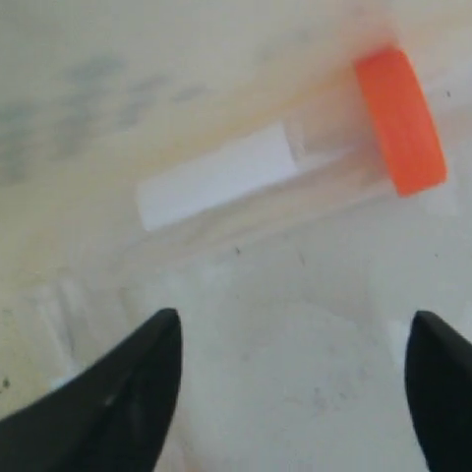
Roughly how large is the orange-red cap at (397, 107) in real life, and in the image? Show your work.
Actual size ≈ 3.4 cm
Edges: (378, 51), (425, 188)
Size in pixels = √((425 - 378)² + (188 - 51)²) = 145 px
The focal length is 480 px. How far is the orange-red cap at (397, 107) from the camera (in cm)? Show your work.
Depth = focal length × actual size / size in pixels = 480 × 3.4 / 145 = 11.3 cm
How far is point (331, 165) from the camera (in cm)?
13.8
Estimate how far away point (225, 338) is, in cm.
15.2
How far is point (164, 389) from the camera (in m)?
0.101
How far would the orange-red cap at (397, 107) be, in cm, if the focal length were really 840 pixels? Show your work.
Depth = focal length × actual size / size in pixels = 840 × 3.4 / 145 = 19.7 cm
